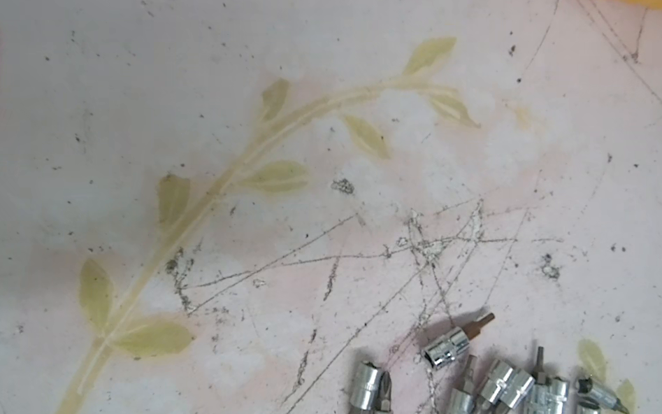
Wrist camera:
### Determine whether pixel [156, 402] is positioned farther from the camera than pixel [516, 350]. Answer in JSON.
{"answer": false}

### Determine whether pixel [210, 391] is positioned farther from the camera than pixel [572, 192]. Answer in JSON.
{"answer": false}

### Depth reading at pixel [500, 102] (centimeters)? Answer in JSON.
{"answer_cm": 22.6}

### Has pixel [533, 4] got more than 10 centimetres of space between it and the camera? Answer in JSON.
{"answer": true}

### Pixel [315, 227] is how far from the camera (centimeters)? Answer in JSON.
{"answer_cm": 20.4}

